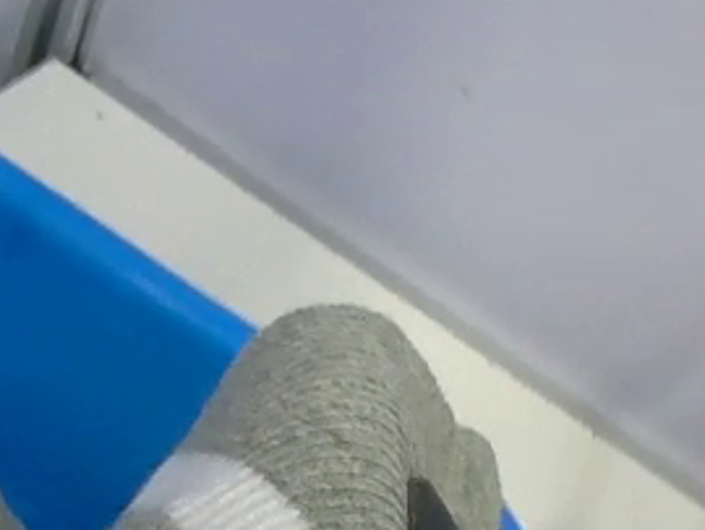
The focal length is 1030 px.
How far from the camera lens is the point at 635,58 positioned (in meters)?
0.486

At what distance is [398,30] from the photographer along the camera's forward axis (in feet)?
1.720

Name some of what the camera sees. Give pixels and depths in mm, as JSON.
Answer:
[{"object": "grey sock", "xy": [330, 419], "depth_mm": 123}]

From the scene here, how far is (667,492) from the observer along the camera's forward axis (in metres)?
0.566

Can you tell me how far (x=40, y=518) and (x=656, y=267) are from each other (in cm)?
33.1

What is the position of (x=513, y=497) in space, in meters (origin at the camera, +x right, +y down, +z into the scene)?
(0.082, 0.119, 0.512)

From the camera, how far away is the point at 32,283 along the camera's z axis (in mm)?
342

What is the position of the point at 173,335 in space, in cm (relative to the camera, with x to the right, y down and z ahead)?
(-5.7, 2.3, 33.4)

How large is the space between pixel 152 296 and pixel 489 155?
259 mm

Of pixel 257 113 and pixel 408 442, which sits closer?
pixel 408 442

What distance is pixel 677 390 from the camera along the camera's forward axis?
22.54 inches

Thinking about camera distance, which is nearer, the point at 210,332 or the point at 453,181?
the point at 210,332

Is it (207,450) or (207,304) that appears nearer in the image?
(207,450)

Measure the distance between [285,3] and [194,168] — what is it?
3.94 inches

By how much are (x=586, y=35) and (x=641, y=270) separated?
12.9 centimetres

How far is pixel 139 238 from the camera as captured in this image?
1.709 ft

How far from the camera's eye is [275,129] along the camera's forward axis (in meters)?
0.584

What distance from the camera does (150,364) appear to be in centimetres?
34.2
